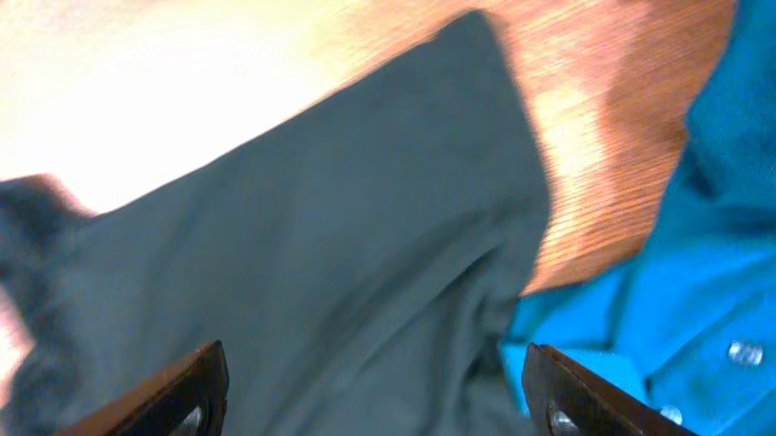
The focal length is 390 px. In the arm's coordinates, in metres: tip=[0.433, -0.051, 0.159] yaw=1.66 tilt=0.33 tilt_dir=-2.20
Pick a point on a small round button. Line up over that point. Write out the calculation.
Small round button: at (745, 353)
Where the gripper would land: (452, 217)
Gap right in the image ≈ 0.143 m
Gap up in the image ≈ -0.046 m
Image right, in the arm's axes = (cos(yaw), sin(yaw)) = (cos(1.66), sin(1.66)) = (-0.089, 0.996)
Image up, in the arm's axes = (-sin(yaw), cos(yaw)) = (-0.996, -0.089)
Move = gap right × image right + gap up × image up = 0.143 × (-0.089, 0.996) + (-0.046) × (-0.996, -0.089) = (0.033, 0.147) m
Target = tip + move = (0.433, -0.051) + (0.033, 0.147) = (0.466, 0.096) m
Length of the move = √(0.033² + 0.147²) = 0.151 m
Lined up to begin with (within 0.02 m)? 0.151 ≥ 0.02, so no
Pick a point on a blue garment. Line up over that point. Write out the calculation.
Blue garment: at (648, 325)
Where the gripper would land: (452, 217)
Gap right in the image ≈ 0.107 m
Gap up in the image ≈ -0.043 m
Image right, in the arm's axes = (cos(yaw), sin(yaw)) = (cos(1.66), sin(1.66)) = (-0.089, 0.996)
Image up, in the arm's axes = (-sin(yaw), cos(yaw)) = (-0.996, -0.089)
Move = gap right × image right + gap up × image up = 0.107 × (-0.089, 0.996) + (-0.043) × (-0.996, -0.089) = (0.033, 0.110) m
Target = tip + move = (0.433, -0.051) + (0.033, 0.110) = (0.466, 0.059) m
Length of the move = √(0.033² + 0.110²) = 0.115 m
Lined up to begin with (within 0.02 m)? 0.115 ≥ 0.02, so no
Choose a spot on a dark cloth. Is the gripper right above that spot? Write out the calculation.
Dark cloth: at (332, 252)
Where the gripper would land: (452, 217)
Gap right in the image ≈ -0.085 m
Gap up in the image ≈ -0.032 m
Image right, in the arm's axes = (cos(yaw), sin(yaw)) = (cos(1.66), sin(1.66)) = (-0.089, 0.996)
Image up, in the arm's axes = (-sin(yaw), cos(yaw)) = (-0.996, -0.089)
Move = gap right × image right + gap up × image up = -0.085 × (-0.089, 0.996) + (-0.032) × (-0.996, -0.089) = (0.039, -0.082) m
Target = tip + move = (0.433, -0.051) + (0.039, -0.082) = (0.472, -0.133) m
Length of the move = √(0.039² + (-0.082)²) = 0.091 m
Lined up (within 0.02 m)? 0.091 ≥ 0.02, so no
